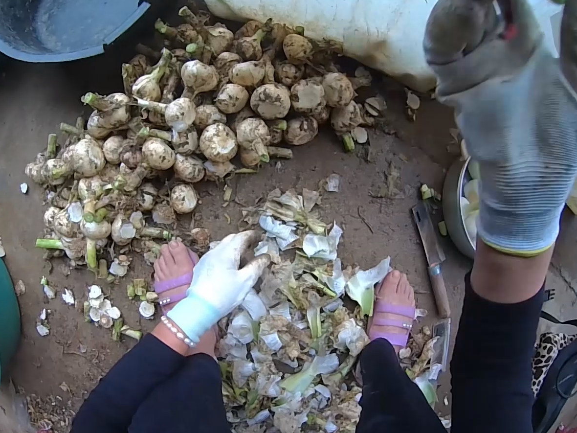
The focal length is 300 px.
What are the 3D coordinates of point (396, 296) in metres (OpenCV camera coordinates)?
(0.205, 0.143, 0.522)

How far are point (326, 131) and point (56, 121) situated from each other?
63.2cm

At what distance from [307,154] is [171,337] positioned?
382mm

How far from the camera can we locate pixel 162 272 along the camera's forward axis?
0.483 m

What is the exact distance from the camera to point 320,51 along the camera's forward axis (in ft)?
1.523

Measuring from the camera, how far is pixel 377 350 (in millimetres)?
437

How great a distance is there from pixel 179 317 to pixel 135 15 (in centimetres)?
47.4

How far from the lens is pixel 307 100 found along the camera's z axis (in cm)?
44.9

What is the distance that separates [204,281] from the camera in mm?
350

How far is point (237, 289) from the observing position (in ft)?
1.152

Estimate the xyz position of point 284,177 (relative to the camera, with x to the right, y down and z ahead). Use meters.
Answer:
(-0.006, -0.069, 0.538)

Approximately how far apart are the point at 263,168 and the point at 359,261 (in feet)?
0.806

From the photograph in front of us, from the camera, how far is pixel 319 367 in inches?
20.79

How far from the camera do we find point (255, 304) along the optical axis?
0.502 meters

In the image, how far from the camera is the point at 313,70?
1.566 feet

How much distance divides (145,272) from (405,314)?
1.685ft

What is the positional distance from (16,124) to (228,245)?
68.5cm

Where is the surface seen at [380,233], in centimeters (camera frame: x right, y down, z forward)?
(17.7, 3.1, 55.5)
